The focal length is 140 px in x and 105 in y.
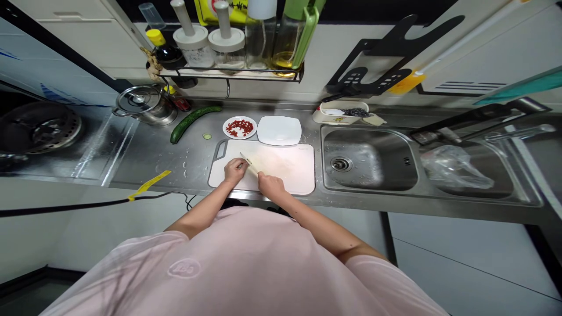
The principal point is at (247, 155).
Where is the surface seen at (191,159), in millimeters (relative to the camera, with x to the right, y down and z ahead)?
(-230, 21, 575)

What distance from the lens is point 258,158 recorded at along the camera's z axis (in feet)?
1.84

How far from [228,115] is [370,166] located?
2.629ft

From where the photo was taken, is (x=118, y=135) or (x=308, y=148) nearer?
(x=308, y=148)

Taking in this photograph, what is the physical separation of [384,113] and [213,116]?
73.9 centimetres

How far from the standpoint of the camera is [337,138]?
68.3 centimetres

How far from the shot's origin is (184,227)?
0.32 metres

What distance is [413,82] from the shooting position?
0.41 meters

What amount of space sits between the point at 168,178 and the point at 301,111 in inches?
26.59

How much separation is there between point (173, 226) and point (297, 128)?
1.907 feet

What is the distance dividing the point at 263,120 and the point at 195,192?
1.558ft

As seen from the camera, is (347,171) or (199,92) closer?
(199,92)

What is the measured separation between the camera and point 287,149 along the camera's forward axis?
0.56 metres

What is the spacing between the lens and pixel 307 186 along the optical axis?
508 mm

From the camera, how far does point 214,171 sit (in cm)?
54.4

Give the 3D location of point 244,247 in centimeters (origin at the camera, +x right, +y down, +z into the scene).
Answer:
(-0.3, 18.4, 20.9)

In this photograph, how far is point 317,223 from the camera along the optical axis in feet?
1.05

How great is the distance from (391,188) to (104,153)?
1321mm

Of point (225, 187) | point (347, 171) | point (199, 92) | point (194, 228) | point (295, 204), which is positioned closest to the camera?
point (194, 228)

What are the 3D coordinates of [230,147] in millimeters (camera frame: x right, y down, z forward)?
(-69, -43, 574)

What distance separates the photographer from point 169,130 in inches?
25.27

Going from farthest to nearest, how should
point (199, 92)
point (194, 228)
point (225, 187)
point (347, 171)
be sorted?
1. point (347, 171)
2. point (199, 92)
3. point (225, 187)
4. point (194, 228)

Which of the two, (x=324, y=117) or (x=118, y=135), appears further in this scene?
(x=118, y=135)
